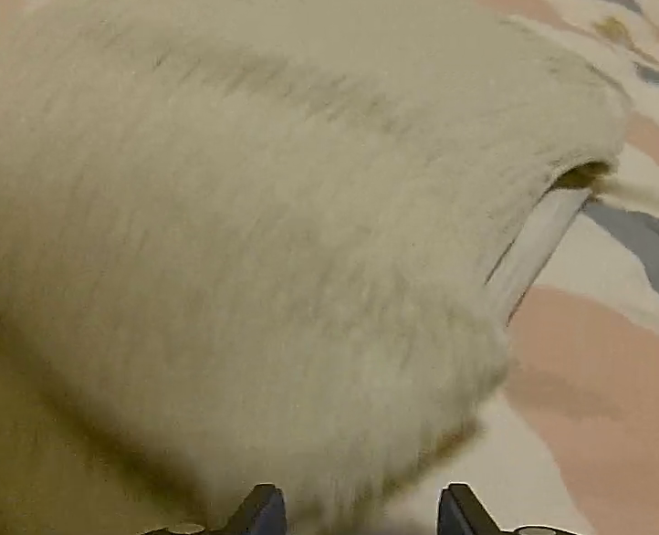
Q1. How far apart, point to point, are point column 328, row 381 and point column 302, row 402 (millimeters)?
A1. 12 millimeters

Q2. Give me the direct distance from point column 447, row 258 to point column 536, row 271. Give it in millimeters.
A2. 51 millimeters

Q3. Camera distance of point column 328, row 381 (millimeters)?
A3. 209 millimeters

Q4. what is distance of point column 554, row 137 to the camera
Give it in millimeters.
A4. 362 millimeters

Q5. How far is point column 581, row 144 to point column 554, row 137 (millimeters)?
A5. 18 millimeters

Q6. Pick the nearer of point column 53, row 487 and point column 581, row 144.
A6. Point column 53, row 487

